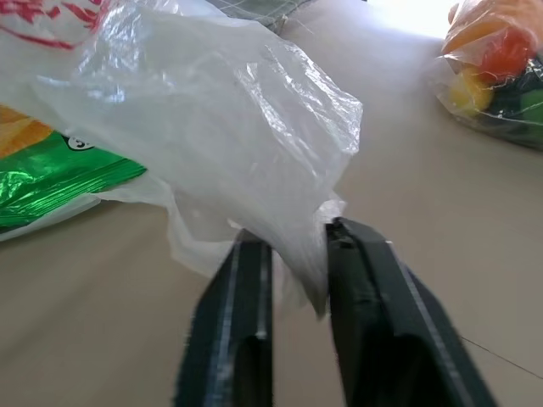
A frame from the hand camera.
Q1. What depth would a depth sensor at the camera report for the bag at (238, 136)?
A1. 8.8 cm

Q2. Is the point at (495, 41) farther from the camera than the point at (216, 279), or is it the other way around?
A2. the point at (495, 41)

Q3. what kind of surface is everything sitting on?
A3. it's a plain, smooth beige surface.

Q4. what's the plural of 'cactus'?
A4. cacti or cactuses

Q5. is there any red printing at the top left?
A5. yes, there is

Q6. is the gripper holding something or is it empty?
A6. it's pinching part of a thin white plastic bag.

